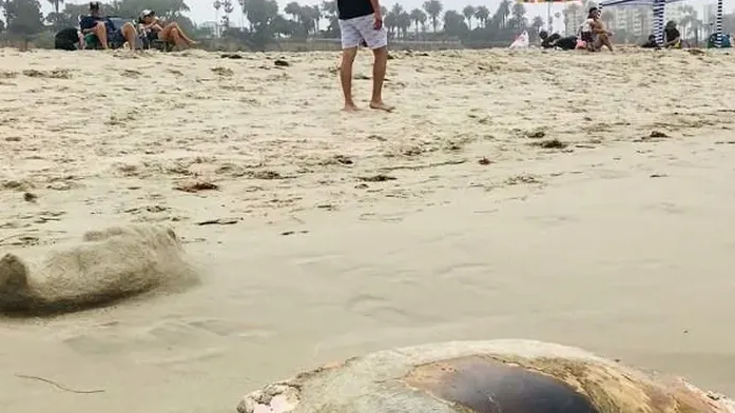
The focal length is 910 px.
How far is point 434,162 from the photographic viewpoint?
586cm

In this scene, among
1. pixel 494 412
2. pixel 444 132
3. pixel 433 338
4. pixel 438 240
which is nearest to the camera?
pixel 494 412

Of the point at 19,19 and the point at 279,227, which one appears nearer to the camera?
the point at 279,227

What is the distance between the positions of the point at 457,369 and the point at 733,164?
13.2 ft

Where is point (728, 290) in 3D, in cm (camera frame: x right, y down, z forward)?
(122, 28, 309)

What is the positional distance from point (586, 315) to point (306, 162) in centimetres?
320

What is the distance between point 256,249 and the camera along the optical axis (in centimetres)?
365

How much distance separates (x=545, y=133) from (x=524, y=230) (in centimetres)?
329

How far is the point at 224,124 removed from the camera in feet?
23.7

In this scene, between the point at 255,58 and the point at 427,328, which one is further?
the point at 255,58

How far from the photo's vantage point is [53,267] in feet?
9.76

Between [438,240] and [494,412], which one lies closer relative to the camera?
[494,412]

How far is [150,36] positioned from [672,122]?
949cm

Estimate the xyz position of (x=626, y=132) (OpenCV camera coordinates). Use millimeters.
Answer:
(2002, -573, 7064)

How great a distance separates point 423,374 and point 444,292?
147cm

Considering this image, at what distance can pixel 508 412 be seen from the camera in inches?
64.6

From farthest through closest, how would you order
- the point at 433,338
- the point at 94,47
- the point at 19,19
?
the point at 19,19 → the point at 94,47 → the point at 433,338

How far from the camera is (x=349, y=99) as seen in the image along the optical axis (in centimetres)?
805

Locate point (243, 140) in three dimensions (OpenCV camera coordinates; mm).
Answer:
(-904, -479, 6644)

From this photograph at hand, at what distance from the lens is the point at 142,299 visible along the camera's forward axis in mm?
3057

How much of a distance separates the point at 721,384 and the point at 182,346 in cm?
151

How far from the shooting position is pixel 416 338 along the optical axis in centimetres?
274

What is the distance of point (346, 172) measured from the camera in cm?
551
